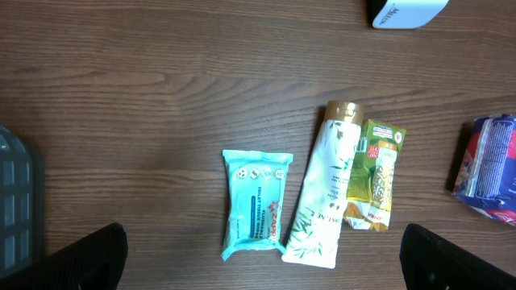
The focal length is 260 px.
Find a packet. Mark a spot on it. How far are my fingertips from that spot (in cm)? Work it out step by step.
Where the fingertips would meet: at (257, 238), depth ≈ 9.5 cm
Packet: at (256, 169), depth ≈ 31.8 cm
Ahead = object depth - fingertip depth = 31.8 - 9.5 = 22.3 cm
Right of the fingertips ≈ -0.3 cm
Down from the fingertips ≈ -0.5 cm
Distance = sqrt(ahead^2 + right^2 + down^2) = sqrt(22.3^2 + (-0.3)^2 + (-0.5)^2) = 22.3 cm
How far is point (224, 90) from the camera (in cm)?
34.5
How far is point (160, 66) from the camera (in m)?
0.335
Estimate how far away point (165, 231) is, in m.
0.320
